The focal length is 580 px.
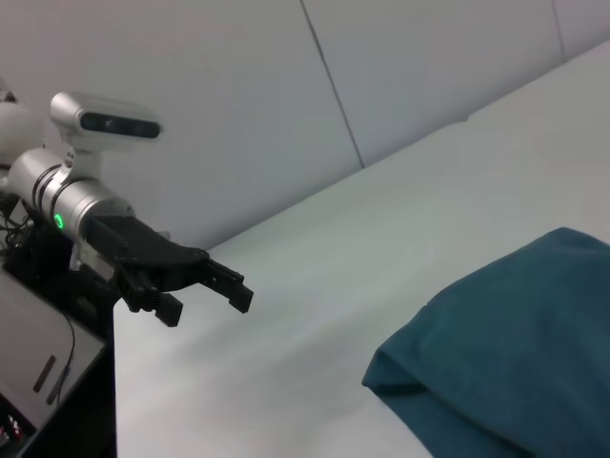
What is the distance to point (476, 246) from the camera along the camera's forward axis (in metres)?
0.59

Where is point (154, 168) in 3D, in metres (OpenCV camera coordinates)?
(-0.215, -0.085, 0.800)

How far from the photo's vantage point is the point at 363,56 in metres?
0.84

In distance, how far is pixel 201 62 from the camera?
77.4 cm

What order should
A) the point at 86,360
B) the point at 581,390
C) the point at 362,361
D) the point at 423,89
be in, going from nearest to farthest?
the point at 581,390
the point at 362,361
the point at 423,89
the point at 86,360

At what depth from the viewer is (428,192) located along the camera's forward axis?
73.6cm

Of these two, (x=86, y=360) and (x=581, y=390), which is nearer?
(x=581, y=390)

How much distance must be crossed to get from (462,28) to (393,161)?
226 millimetres

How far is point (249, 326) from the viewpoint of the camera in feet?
2.07

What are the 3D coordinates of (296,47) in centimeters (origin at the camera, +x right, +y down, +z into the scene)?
(-1.9, -25.4, 80.6)

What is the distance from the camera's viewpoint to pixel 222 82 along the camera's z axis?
0.79m

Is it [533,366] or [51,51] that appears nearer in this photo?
[533,366]

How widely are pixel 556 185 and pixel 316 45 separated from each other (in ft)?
1.25

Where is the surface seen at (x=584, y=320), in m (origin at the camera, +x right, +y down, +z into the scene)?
(0.208, 0.068, 0.443)

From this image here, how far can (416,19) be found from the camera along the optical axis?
0.85m

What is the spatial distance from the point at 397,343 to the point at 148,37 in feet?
1.67

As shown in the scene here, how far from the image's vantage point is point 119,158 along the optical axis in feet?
2.56

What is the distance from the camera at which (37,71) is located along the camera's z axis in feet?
2.35

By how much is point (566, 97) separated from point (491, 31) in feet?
0.53

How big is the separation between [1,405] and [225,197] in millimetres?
1188

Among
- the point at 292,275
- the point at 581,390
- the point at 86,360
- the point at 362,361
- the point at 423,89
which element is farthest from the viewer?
the point at 86,360

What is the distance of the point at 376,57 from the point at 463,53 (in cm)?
14.6

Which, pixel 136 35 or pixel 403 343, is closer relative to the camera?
pixel 403 343
